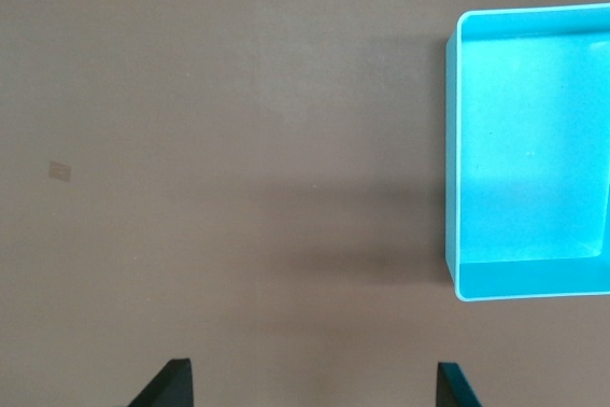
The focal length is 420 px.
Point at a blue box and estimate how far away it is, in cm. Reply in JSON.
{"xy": [566, 95], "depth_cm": 53.3}
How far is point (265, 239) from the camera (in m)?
0.589
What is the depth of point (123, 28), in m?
0.524
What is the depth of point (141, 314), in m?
0.622
